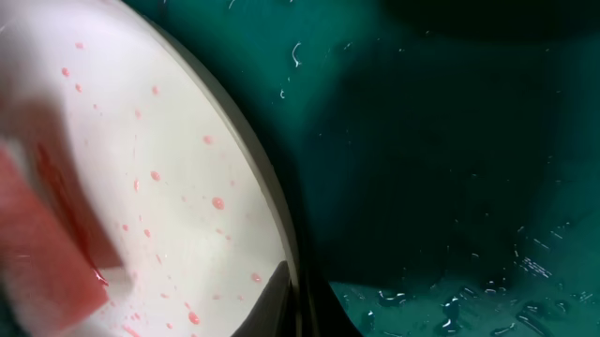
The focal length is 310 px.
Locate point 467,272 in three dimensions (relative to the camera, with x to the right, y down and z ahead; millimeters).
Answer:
(46, 29, 81)

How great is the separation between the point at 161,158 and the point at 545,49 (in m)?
0.112

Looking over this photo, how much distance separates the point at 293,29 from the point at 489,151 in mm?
58

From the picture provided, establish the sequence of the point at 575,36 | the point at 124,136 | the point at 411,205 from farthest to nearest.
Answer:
1. the point at 124,136
2. the point at 411,205
3. the point at 575,36

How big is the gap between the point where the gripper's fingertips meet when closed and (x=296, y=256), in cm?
0.7

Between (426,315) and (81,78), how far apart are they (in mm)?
146

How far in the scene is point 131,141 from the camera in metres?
0.113

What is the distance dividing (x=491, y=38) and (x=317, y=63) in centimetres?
4.0

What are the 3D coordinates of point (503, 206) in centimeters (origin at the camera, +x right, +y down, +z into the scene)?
(5.0, 1.0, 7.3)

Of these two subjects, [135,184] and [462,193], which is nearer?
[462,193]

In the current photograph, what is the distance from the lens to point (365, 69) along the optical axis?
7.7 centimetres

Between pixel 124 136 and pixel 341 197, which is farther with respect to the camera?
pixel 124 136

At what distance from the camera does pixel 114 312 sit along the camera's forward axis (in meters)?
0.145

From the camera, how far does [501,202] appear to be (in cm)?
7.3

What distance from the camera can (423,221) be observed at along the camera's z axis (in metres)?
0.082

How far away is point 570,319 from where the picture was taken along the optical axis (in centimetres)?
7.5

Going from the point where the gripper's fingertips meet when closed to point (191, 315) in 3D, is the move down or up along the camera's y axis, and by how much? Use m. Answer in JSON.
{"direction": "down", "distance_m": 0.028}

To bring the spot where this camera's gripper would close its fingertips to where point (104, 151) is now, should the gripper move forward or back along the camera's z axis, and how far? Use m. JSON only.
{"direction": "forward", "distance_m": 0.026}

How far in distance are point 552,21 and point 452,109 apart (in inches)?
0.94

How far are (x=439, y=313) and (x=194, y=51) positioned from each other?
4.24 inches

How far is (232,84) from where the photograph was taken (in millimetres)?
92

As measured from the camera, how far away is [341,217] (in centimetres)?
9.1

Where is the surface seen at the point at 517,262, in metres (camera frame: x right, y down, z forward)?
(0.055, 0.024, 0.076)

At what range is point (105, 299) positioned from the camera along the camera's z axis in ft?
0.474

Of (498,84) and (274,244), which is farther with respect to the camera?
(274,244)

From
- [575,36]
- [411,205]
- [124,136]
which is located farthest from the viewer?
[124,136]

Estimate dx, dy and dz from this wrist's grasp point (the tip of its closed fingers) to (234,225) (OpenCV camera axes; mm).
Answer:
(-21, -15, 9)
